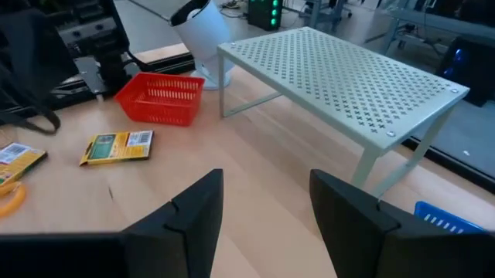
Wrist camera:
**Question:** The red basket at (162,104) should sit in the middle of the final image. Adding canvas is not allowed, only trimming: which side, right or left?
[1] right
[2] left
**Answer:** [1] right

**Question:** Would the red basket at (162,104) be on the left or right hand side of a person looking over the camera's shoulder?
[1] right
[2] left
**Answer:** [2] left

